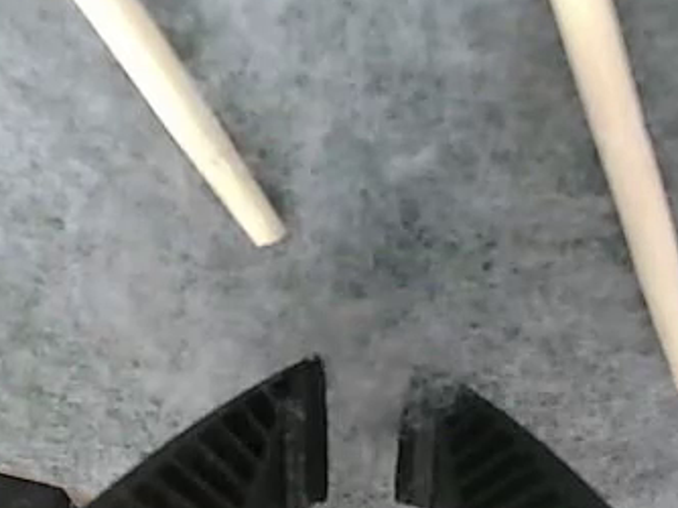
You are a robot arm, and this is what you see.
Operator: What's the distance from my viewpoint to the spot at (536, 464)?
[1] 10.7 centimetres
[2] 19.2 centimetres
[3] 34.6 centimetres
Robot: 1
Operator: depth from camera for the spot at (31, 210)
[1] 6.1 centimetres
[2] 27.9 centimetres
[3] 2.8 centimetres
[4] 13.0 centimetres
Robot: 4
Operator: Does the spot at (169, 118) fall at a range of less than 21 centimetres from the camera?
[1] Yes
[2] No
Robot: 1
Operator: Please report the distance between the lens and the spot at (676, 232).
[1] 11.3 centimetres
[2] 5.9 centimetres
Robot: 1
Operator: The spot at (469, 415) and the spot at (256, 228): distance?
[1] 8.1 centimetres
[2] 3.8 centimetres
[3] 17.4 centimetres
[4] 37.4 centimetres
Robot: 2
